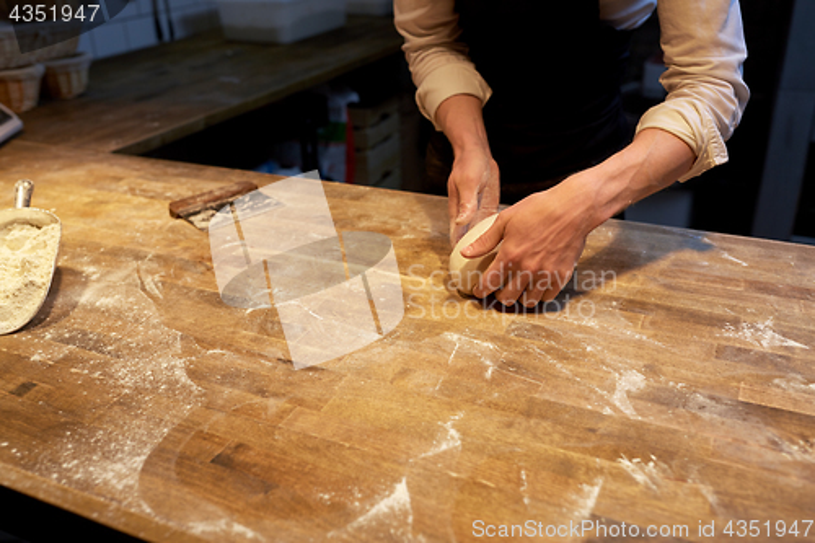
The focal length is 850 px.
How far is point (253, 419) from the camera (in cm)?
92.8
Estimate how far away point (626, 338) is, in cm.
103.5
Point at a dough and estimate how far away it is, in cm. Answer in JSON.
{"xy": [471, 264], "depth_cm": 111.6}
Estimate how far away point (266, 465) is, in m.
0.875
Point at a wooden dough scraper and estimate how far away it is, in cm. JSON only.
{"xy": [219, 199], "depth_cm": 138.8}
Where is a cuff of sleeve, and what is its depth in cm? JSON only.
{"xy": [688, 136], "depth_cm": 110.1}
